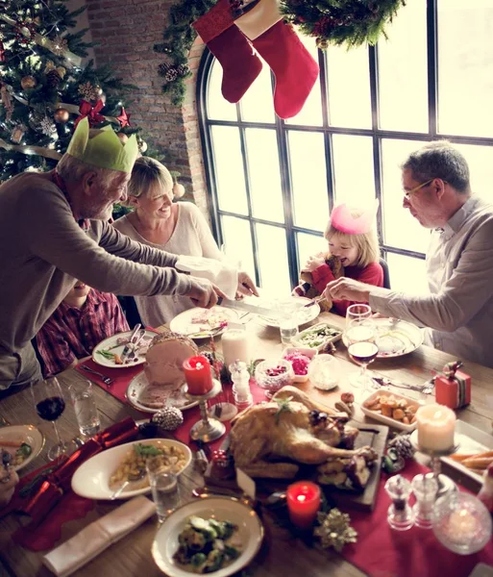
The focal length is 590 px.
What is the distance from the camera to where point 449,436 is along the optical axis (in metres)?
1.35

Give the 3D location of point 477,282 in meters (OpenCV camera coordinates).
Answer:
(0.83, -0.02, 2.15)

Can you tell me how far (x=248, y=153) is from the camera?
4348 millimetres

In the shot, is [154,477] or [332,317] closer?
[154,477]

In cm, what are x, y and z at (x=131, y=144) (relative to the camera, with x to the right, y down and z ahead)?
(-44, -55, 228)

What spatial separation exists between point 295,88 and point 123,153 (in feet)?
3.91

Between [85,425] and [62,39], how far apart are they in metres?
2.60

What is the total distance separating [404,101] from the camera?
10.7ft

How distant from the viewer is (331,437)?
1.57 meters

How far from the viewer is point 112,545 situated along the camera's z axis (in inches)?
58.3

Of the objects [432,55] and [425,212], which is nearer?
[425,212]

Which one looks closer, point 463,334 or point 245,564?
point 245,564

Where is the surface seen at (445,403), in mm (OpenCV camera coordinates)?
(595, 344, 1778)

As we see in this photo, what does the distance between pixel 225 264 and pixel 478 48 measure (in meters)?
1.64

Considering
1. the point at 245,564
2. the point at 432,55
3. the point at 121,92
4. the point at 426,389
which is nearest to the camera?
the point at 245,564

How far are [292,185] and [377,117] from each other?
0.90m

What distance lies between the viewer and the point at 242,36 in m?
3.12

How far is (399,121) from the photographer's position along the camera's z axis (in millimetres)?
3326

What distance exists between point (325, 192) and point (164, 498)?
2842 mm

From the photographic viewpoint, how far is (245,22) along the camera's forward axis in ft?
9.52

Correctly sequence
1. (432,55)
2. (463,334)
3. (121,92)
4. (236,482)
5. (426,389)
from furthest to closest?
1. (121,92)
2. (432,55)
3. (463,334)
4. (426,389)
5. (236,482)

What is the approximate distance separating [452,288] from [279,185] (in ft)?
7.48

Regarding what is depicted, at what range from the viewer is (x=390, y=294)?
2.30 m
